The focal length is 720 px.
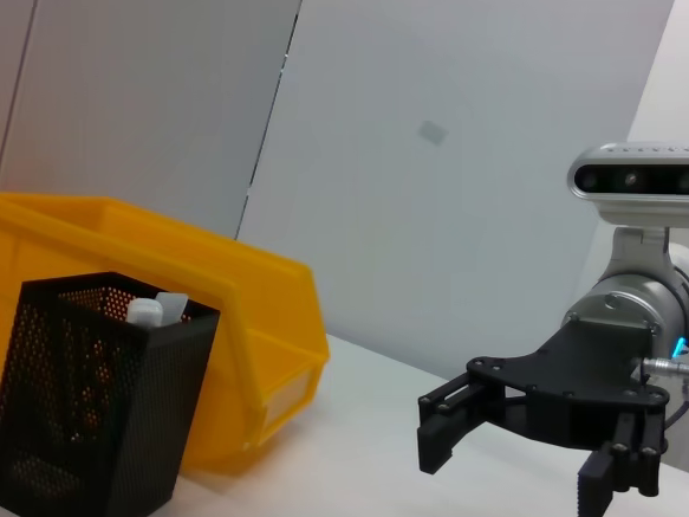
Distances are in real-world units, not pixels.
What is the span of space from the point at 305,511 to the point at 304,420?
0.464 ft

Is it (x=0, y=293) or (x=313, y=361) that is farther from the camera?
(x=313, y=361)

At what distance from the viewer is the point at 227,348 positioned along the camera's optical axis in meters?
0.410

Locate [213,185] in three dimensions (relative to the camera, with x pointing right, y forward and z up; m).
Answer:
(-0.148, 0.807, 0.083)

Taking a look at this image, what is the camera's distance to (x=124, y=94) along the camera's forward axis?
1.997 ft

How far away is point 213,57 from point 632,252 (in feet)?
1.495

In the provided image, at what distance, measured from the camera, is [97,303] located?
15.43 inches

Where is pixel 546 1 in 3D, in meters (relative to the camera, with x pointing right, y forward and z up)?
(0.220, 0.796, 0.280)

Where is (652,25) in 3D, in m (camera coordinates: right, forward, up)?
(0.324, 0.773, 0.246)

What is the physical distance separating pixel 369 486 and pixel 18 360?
0.834ft

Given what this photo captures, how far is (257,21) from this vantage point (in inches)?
30.72

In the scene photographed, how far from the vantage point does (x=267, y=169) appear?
2.919 feet

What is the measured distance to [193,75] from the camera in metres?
0.697

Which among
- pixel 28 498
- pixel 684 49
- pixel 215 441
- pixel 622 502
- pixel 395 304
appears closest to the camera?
pixel 28 498

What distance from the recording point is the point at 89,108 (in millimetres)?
575

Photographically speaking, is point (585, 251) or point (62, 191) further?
point (585, 251)

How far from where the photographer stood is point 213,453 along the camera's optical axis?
42.7 centimetres

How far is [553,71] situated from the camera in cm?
79.9

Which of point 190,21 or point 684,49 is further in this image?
point 684,49

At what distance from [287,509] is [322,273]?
1.552 ft

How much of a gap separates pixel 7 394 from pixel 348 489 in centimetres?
23.0

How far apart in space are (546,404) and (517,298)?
1.594 feet

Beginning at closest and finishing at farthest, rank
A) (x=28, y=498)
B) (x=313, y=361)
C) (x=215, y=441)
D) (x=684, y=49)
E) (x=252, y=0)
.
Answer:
(x=28, y=498)
(x=215, y=441)
(x=313, y=361)
(x=252, y=0)
(x=684, y=49)
